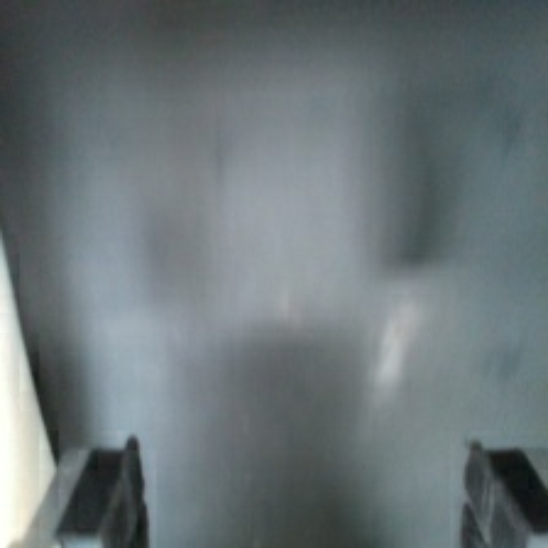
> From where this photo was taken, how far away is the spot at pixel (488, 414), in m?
roughly 0.115 metres
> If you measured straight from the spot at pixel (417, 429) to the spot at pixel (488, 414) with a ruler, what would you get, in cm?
roughly 2.1 centimetres
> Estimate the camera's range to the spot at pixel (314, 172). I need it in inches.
roughly 3.5 inches
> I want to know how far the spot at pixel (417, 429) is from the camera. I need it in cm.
roughly 11.4 centimetres
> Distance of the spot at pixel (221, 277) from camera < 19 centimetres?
yes
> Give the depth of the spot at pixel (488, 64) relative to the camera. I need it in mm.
roughly 86 millimetres
